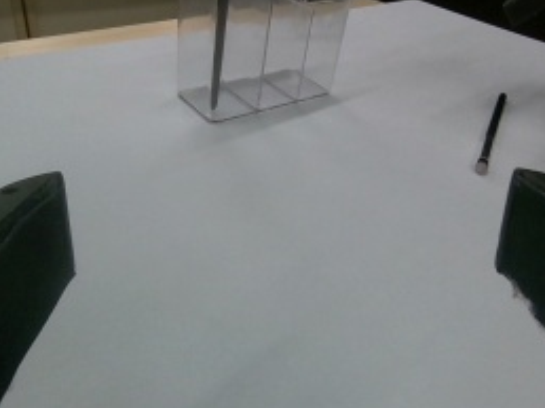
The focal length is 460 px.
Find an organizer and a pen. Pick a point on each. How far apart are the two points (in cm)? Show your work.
Organizer: pixel (286, 11), depth ~ 32.7 cm
Pen: pixel (501, 100), depth ~ 41.6 cm
Offset in the image plane ~ 21.2 cm
Depth offset = 41.6 - 32.7 = 8.9 cm
Total distance = sqrt(offset in the image plane**2 + depth offset**2) = sqrt(21.2**2 + 8.9**2) = 23.0 cm
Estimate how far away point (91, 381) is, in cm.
17.6
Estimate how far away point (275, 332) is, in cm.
20.2
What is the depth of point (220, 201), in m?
0.27
